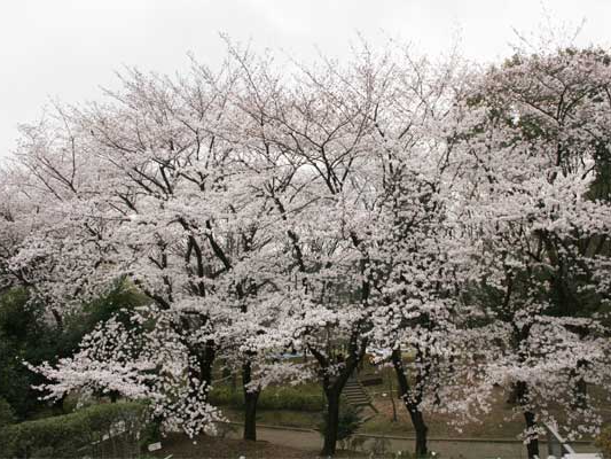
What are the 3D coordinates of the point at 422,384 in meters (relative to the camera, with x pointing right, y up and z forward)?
(2.71, -3.60, 12.83)

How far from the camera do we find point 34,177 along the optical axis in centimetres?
1803

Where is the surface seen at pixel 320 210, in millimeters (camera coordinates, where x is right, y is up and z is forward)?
(346, 437, 12824)

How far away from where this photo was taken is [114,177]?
1562 centimetres

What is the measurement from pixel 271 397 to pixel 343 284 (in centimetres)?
912

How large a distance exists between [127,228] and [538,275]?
10426 mm

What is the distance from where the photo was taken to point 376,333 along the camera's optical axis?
11.2 m

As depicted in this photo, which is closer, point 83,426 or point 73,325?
point 83,426

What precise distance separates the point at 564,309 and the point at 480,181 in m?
3.63

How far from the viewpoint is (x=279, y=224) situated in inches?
505

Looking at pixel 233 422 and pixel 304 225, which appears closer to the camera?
pixel 304 225

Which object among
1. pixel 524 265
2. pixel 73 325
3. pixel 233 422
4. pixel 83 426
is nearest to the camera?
pixel 83 426

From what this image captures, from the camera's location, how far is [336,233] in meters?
12.1

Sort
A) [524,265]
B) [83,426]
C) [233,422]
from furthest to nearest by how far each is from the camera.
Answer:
1. [233,422]
2. [524,265]
3. [83,426]

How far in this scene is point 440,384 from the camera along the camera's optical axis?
12736mm

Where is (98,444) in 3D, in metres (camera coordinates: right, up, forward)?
(-3.95, -4.09, 10.64)

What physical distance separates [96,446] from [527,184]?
1010 centimetres

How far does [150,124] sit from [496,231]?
30.0ft

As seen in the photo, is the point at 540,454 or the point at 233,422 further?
the point at 233,422

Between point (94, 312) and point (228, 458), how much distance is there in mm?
5063

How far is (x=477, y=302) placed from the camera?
47.3ft

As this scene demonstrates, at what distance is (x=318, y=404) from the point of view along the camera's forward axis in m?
21.2

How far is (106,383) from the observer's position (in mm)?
12290
